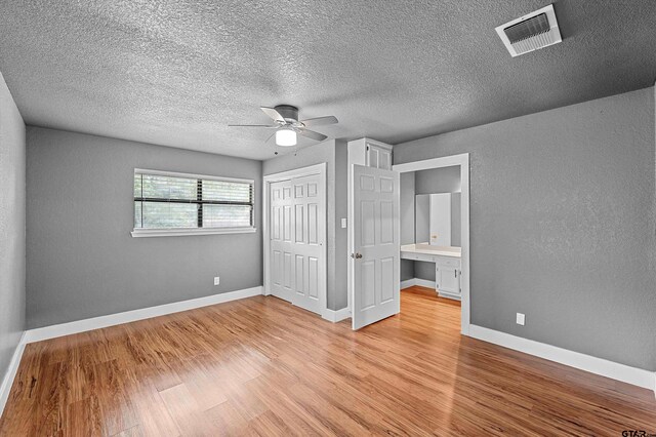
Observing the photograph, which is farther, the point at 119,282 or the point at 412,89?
the point at 119,282

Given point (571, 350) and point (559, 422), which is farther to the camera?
point (571, 350)

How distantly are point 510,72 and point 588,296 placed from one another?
7.23ft

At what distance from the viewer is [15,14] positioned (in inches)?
62.8

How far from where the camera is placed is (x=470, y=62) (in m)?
2.10

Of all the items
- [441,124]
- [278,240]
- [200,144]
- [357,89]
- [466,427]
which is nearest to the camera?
[466,427]

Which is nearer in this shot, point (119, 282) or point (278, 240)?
point (119, 282)

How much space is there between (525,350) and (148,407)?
11.8 ft

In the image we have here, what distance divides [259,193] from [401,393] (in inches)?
163

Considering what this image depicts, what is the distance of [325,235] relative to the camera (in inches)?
168

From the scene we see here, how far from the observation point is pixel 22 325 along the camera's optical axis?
324cm

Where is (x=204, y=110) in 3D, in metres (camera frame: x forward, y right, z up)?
(3.00, -1.25, 1.10)

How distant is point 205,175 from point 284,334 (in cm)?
284

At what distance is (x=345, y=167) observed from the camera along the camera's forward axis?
4332mm

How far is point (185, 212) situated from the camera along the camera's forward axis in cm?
468

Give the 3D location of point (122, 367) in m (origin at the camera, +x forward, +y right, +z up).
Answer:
(2.88, -2.00, -1.45)

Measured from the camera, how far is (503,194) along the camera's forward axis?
334cm

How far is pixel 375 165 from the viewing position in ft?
13.8

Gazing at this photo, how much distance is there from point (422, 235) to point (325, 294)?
108 inches

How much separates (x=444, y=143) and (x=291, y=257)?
291cm

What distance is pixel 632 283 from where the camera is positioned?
8.45ft

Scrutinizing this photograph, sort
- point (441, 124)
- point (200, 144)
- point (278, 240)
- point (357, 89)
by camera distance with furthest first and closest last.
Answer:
point (278, 240), point (200, 144), point (441, 124), point (357, 89)

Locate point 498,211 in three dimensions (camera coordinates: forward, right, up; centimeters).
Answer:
(338, 195, 8)
